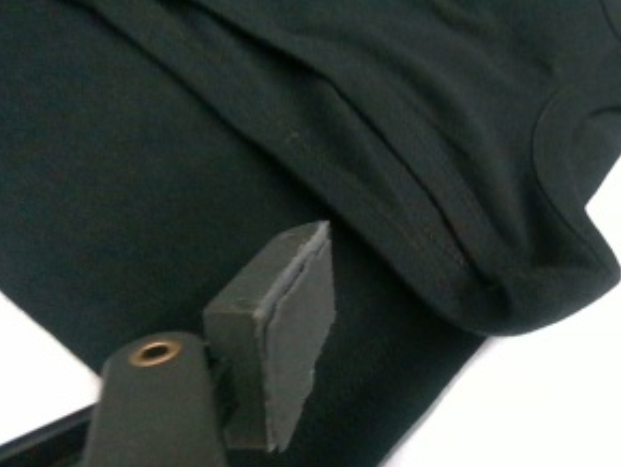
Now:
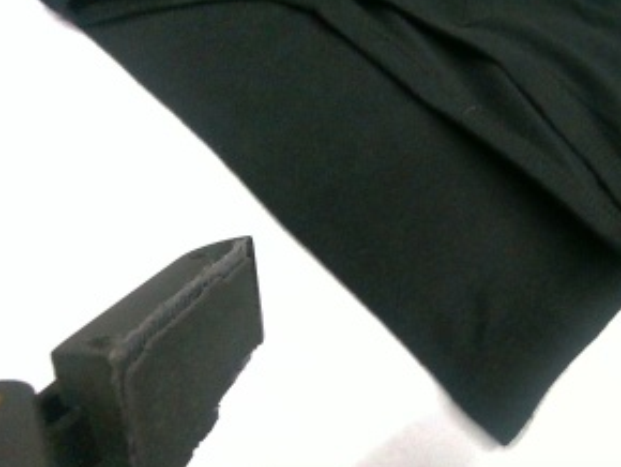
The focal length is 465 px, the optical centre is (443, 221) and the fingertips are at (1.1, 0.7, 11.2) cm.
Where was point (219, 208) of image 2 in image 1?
out of view
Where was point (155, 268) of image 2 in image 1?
out of view
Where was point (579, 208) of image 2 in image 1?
[402, 265]
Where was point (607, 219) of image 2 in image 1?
[436, 275]
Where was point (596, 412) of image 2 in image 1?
out of view
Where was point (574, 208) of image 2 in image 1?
[398, 265]
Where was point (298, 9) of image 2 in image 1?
[70, 3]
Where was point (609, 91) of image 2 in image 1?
[461, 110]
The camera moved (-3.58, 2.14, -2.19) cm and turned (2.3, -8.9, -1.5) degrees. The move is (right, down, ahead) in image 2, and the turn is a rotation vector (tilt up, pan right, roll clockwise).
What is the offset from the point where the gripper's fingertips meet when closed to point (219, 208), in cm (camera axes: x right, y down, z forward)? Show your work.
Same point in image 1: out of view, so can't triangulate
Depth by eye ≈ 14.4 cm
Right of the camera = (x − centre x) × depth ÷ focal length = (219 − 443) × 14.4 ÷ 465 = -6.9 cm
Down from the camera = (y − centre y) × depth ÷ focal length = (208 − 221) × 14.4 ÷ 465 = -0.4 cm
Offset = (right, down, depth) − fingertips = (-6.9, -0.4, 14.4) − (1.1, 0.7, 11.2) = (-8.0, -1.1, 3.2) cm
Between the fingers? no
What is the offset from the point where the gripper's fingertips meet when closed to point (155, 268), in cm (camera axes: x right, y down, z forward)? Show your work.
Same point in image 1: out of view, so can't triangulate
Depth by eye ≈ 13.1 cm
Right of the camera = (x − centre x) × depth ÷ focal length = (155 − 443) × 13.1 ÷ 465 = -8.1 cm
Down from the camera = (y − centre y) × depth ÷ focal length = (268 − 221) × 13.1 ÷ 465 = 1.3 cm
Offset = (right, down, depth) − fingertips = (-8.1, 1.3, 13.1) − (1.1, 0.7, 11.2) = (-9.2, 0.6, 1.9) cm
Between the fingers? no
